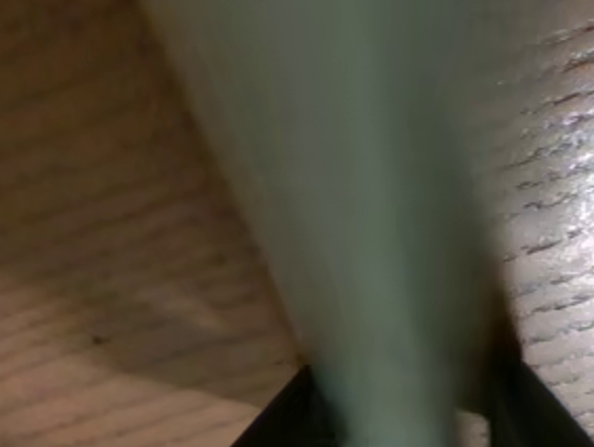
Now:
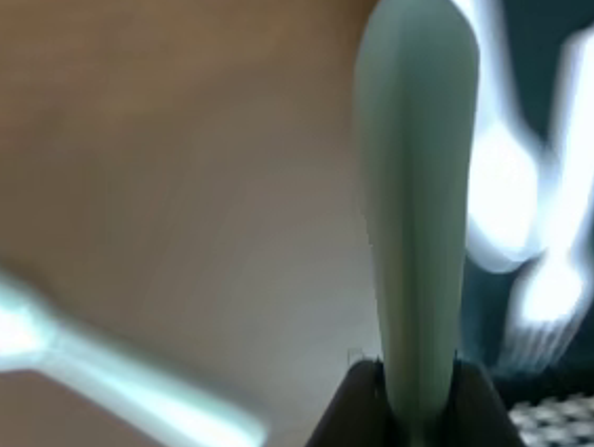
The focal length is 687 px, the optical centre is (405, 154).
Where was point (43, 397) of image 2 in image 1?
out of view
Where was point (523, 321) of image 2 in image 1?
out of view
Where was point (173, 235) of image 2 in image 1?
[273, 213]
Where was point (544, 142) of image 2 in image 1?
out of view
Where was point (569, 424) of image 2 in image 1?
out of view
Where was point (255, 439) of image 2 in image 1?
out of view
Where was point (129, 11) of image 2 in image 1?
out of view
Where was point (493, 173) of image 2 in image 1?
out of view
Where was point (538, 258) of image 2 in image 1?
out of view
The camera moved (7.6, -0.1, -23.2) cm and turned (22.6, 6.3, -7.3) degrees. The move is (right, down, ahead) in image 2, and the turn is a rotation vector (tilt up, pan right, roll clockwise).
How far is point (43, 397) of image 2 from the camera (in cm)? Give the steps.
Same point in image 1: out of view, so can't triangulate
Depth by eye ≈ 30.4 cm
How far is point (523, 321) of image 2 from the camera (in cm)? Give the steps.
Same point in image 1: out of view, so can't triangulate
Depth by eye ≈ 30.9 cm
